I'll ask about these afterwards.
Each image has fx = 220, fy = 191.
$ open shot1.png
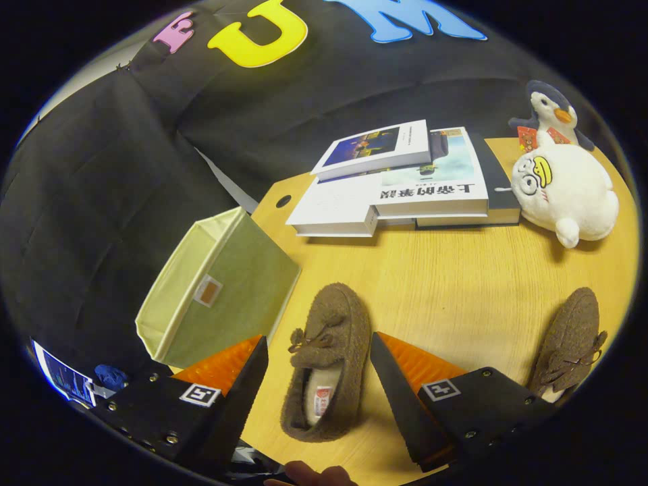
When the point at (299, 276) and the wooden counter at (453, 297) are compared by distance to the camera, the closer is the wooden counter at (453, 297).
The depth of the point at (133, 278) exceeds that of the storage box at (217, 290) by sixteen inches.
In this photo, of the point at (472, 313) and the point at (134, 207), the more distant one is the point at (134, 207).
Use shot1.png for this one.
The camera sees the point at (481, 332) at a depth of seven inches.
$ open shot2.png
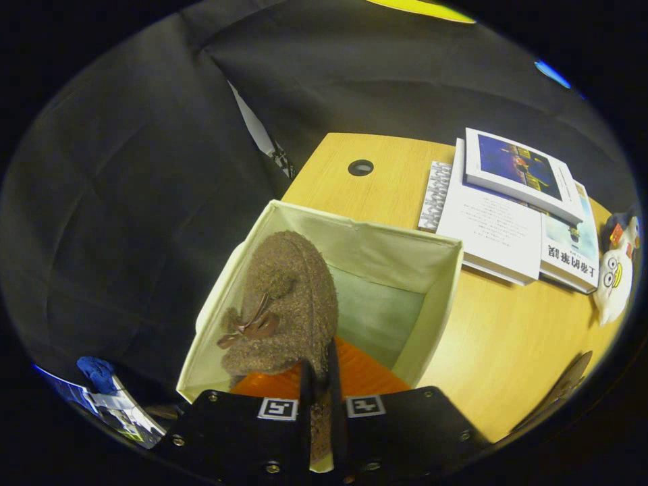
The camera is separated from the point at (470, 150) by eleven inches.
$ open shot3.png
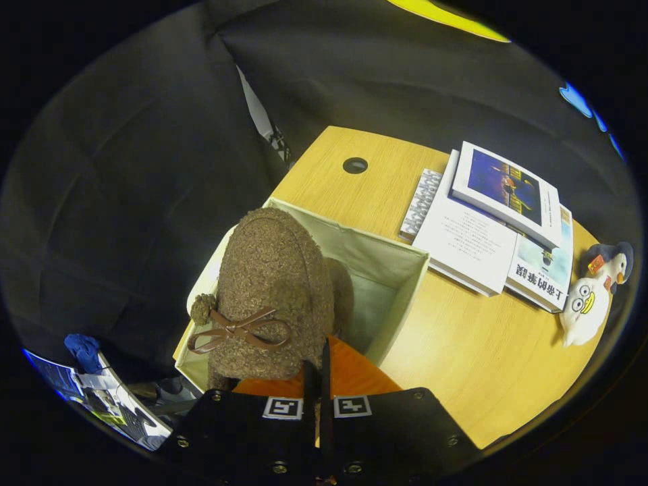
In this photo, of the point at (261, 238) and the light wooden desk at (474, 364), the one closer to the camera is the point at (261, 238).
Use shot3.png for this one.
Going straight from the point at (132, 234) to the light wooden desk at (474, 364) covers thirty-six inches.
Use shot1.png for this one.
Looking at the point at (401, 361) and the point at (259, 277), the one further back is the point at (259, 277).
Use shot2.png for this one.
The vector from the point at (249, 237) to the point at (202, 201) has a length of twenty-one inches.
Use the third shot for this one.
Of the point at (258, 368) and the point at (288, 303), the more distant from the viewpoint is the point at (288, 303).
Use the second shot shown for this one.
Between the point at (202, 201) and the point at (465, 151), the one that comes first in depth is the point at (465, 151).
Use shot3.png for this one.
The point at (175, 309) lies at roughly twenty-eight inches from the camera.
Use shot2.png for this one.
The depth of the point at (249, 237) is nine inches.
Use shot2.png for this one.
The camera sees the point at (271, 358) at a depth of four inches.
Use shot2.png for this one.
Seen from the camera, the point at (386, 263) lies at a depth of ten inches.
